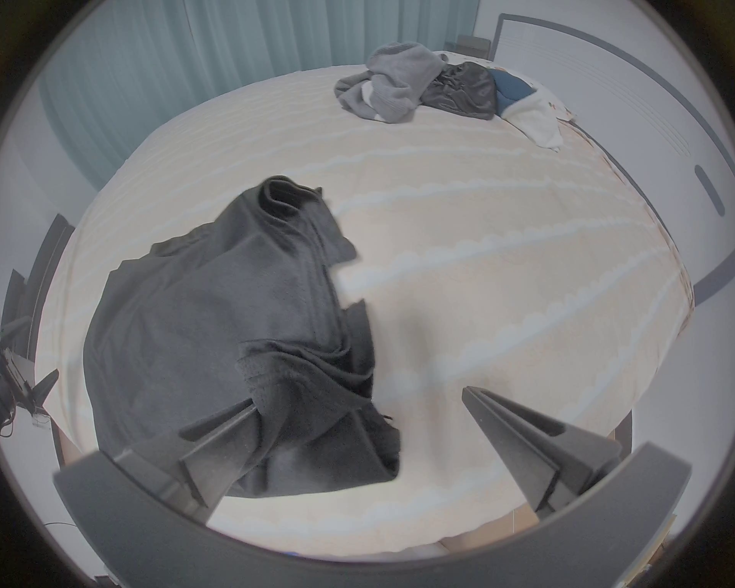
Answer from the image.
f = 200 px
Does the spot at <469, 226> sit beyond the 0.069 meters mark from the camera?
yes

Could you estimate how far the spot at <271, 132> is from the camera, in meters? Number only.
0.25

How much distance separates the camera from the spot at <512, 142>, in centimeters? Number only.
24

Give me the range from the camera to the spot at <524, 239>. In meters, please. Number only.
0.16

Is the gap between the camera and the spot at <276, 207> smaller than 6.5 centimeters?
no

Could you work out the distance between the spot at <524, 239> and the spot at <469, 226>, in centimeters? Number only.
6

